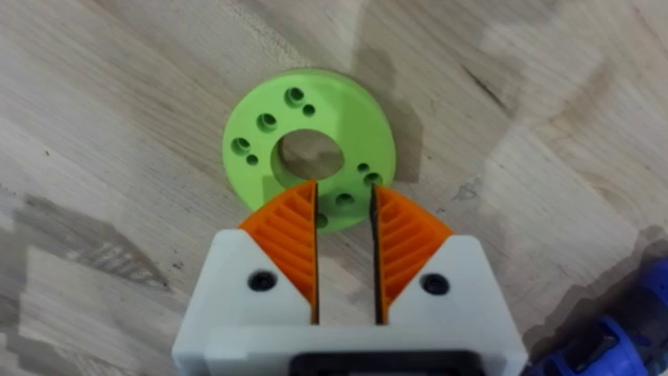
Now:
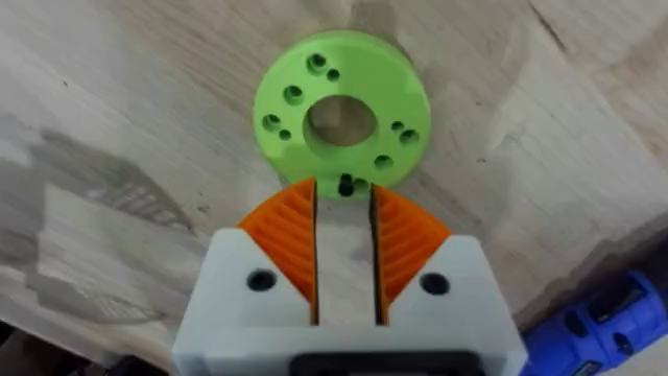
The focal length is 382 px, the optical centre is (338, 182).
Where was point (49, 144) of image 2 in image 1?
[32, 208]
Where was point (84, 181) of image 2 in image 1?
[64, 242]
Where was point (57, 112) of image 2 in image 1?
[39, 178]
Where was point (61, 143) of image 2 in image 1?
[42, 207]
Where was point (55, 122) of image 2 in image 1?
[37, 188]
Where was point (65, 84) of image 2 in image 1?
[46, 153]
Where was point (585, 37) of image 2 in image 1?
[520, 94]
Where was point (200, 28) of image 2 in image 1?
[168, 100]
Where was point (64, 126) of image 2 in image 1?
[45, 191]
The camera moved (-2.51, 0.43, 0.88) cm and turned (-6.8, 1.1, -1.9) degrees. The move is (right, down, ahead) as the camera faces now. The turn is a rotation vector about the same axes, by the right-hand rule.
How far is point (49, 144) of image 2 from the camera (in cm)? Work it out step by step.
Match in image 1: (32, 208)
Lens distortion: small
With the camera's turn undone = (32, 208) rotated by (6.8, -1.1, 1.9) degrees = (20, 152)
Disparity in x = 20 − 49 = -29 px
Pixels from centre = 20 − 338 = -318 px
Depth = (focal length × move right − pixels from centre × move ahead) / disparity = (382 × (-2.51) − (-318) × 0.88) / (-29) = (-958.82 − (-279.84)) / (-29) = -678.98 / (-29) = 23.4 cm
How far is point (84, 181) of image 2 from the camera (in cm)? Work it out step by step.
Match in image 1: (64, 242)
Lens distortion: small
With the camera's turn undone = (64, 242) rotated by (6.8, -1.1, 1.9) degrees = (55, 187)
Disparity in x = 55 − 84 = -29 px
Pixels from centre = 55 − 338 = -283 px
Depth = (focal length × move right − pixels from centre × move ahead) / disparity = (382 × (-2.51) − (-283) × 0.88) / (-29) = (-958.82 − (-249.04)) / (-29) = -709.78 / (-29) = 24.5 cm
